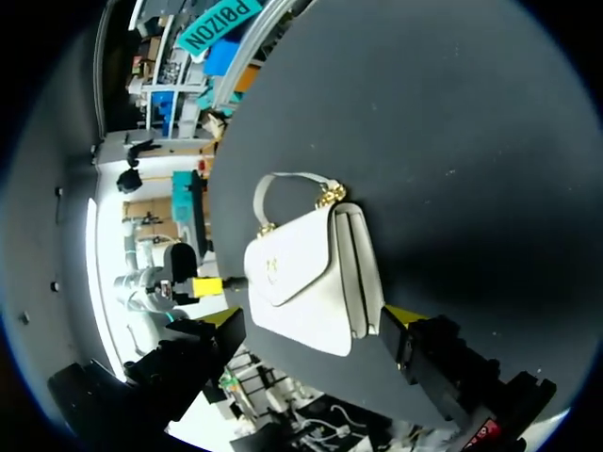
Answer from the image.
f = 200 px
From the viewpoint of this photo, the spot at pixel 326,98 is 0.2 m away.
Going straight from the spot at pixel 393,231 to the spot at pixel 171,232 covers 3.3 m.
Of the spot at pixel 186,131 and the spot at pixel 329,121, the one with the larger depth is the spot at pixel 186,131.
The z-distance from the camera to the spot at pixel 171,232 is 2.6 m.
